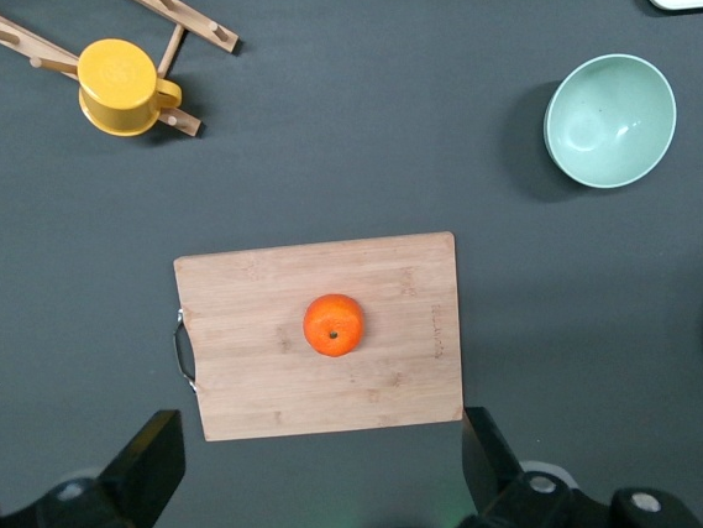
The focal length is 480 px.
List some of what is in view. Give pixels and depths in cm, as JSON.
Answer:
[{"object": "orange", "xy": [332, 324], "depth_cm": 51.9}]

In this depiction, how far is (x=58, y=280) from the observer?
57.9 centimetres

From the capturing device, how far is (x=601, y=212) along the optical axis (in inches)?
22.04

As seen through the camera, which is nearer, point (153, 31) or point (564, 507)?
point (564, 507)

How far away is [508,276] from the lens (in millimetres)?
575

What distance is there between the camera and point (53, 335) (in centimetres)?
59.3

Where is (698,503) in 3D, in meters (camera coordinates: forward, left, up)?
(0.634, -0.463, -0.319)

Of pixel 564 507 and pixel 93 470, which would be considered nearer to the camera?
pixel 564 507

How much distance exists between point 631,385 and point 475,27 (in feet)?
1.558

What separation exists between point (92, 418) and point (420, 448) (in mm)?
425

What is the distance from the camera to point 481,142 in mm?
546

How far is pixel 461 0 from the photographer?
51.7 cm

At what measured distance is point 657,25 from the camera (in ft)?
1.709

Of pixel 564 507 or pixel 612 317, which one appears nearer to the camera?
pixel 564 507

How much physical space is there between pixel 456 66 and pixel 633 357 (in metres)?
0.417

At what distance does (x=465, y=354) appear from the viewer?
59.4 cm

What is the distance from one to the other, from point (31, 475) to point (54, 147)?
1.403 ft

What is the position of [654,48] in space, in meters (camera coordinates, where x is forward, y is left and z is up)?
(0.525, -0.339, 0.241)
